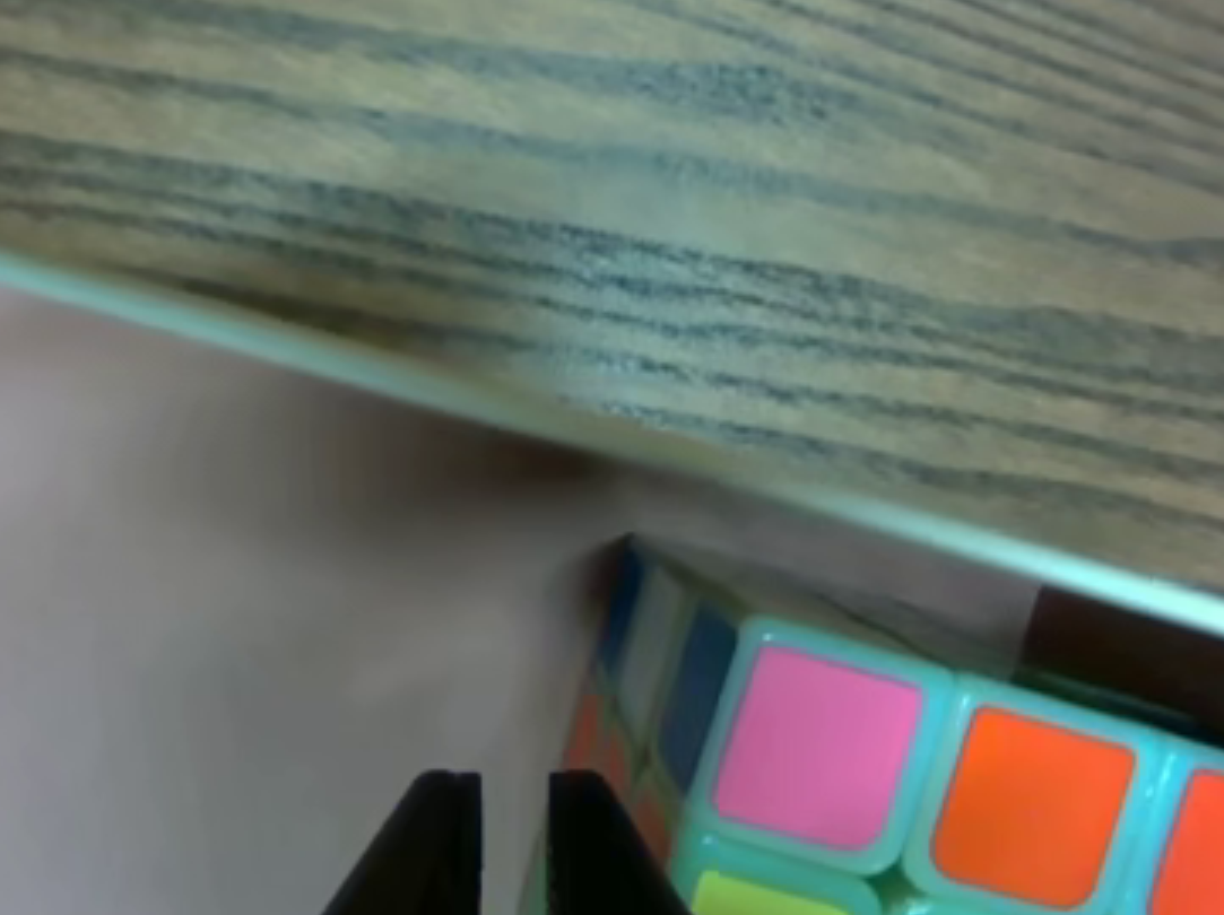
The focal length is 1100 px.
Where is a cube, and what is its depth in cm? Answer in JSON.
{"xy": [1039, 781], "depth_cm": 9.2}
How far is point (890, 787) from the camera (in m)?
0.091
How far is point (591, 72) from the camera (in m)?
0.145
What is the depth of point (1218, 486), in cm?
15.1
